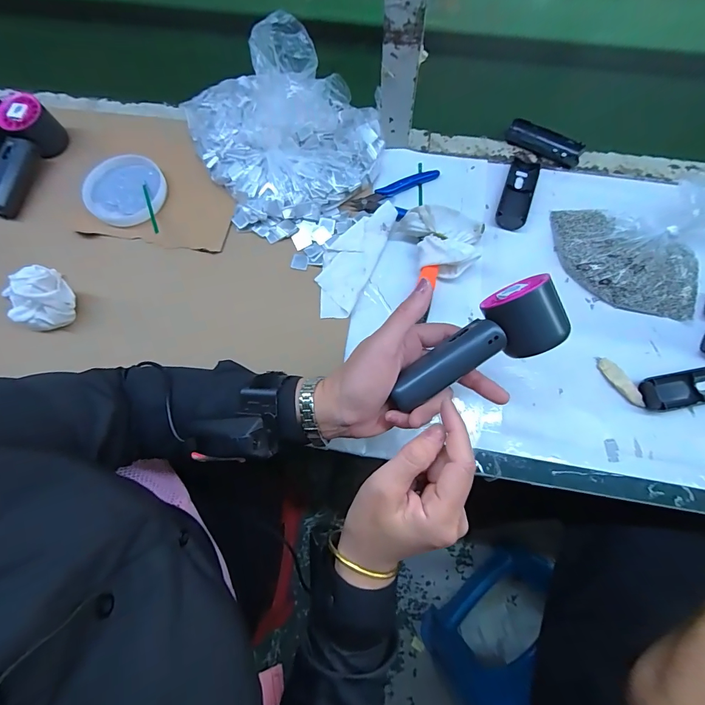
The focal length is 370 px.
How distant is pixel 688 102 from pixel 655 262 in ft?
1.12

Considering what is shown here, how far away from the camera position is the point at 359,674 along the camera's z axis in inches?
10.98

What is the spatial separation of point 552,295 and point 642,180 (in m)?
0.36

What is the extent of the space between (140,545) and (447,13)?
83.1 cm

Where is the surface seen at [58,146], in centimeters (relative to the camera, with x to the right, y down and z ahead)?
(-42.3, -29.5, 53.0)

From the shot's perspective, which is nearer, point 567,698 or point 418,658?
point 567,698

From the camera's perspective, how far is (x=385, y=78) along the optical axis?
0.42m

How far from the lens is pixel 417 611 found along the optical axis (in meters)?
0.97

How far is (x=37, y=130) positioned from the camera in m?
0.50

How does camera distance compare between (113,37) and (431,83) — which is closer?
(431,83)

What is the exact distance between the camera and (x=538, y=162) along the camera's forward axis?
497 millimetres

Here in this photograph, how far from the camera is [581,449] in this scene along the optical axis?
39.1 cm

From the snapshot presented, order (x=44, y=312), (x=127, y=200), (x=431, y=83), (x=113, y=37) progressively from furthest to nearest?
1. (x=113, y=37)
2. (x=431, y=83)
3. (x=127, y=200)
4. (x=44, y=312)

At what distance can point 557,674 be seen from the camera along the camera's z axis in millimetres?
522

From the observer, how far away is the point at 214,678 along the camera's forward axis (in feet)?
0.71

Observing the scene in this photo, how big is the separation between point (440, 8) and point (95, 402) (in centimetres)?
74.9

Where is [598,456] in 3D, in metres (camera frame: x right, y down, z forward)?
(0.259, 0.109, 0.388)

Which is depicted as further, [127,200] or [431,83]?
[431,83]

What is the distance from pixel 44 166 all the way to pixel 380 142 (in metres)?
0.47

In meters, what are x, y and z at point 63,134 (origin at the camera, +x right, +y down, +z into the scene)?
(-0.414, -0.313, 0.529)

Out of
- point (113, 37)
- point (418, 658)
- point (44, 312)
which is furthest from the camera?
point (418, 658)

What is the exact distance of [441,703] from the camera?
893mm

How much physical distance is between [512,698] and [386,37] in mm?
941
